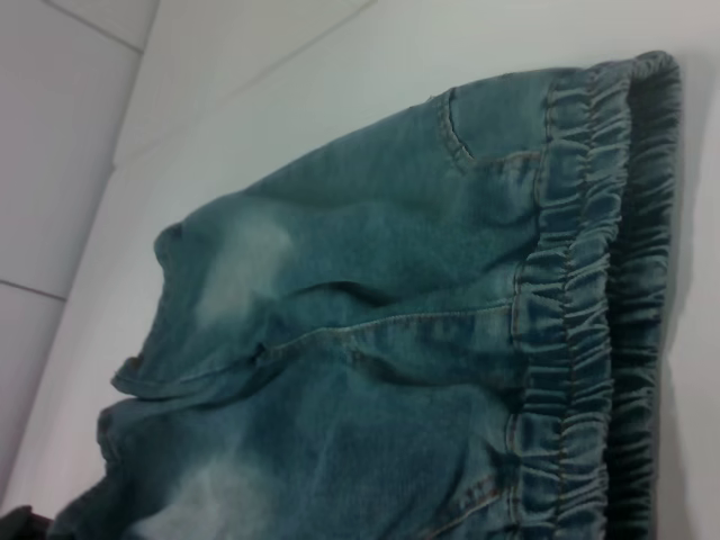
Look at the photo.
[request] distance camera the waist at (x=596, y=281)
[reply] Close to 28.2 centimetres.
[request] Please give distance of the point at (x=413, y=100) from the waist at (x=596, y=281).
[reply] Just about 21.3 centimetres.
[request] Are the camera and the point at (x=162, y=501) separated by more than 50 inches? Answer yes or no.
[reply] No
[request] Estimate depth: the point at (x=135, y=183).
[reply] Depth: 86.4 centimetres.
